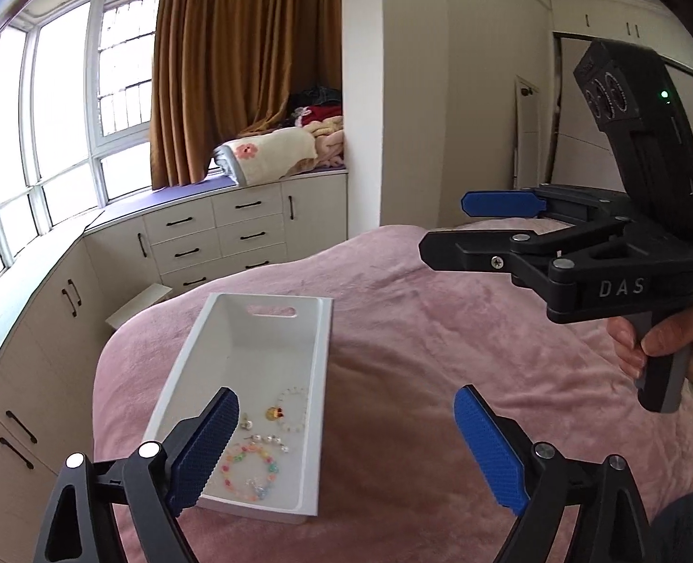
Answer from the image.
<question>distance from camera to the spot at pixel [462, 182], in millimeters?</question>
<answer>1659mm</answer>
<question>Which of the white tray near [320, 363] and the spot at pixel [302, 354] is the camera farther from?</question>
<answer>the spot at pixel [302, 354]</answer>
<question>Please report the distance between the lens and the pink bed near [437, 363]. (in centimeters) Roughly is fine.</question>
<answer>44cm</answer>
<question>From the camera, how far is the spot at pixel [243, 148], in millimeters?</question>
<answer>1245mm</answer>
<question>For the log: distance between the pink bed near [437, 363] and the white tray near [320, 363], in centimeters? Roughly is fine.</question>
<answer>21cm</answer>
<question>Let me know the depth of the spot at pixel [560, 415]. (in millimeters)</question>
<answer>327mm</answer>
